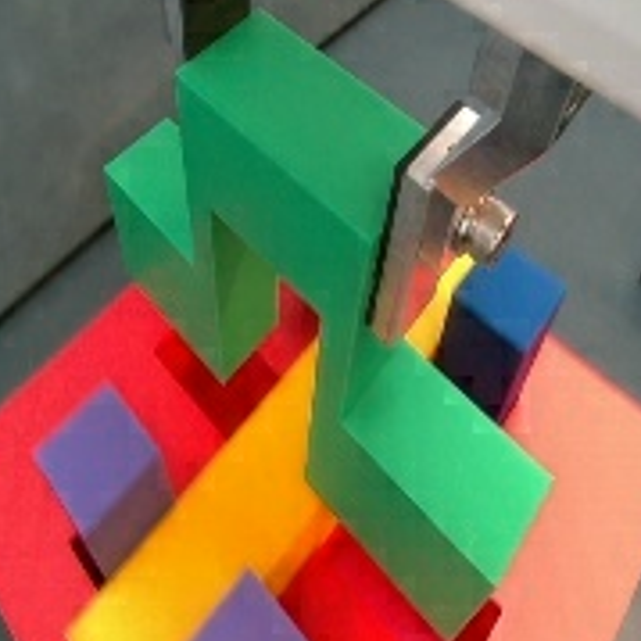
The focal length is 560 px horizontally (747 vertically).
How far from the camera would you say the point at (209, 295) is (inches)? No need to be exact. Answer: 8
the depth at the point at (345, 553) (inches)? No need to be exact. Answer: 10
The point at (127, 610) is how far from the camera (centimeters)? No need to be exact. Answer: 18
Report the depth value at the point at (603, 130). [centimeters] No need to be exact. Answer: 44
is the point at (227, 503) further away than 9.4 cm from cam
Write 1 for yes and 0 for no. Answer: 1
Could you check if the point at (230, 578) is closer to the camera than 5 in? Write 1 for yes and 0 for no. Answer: 0
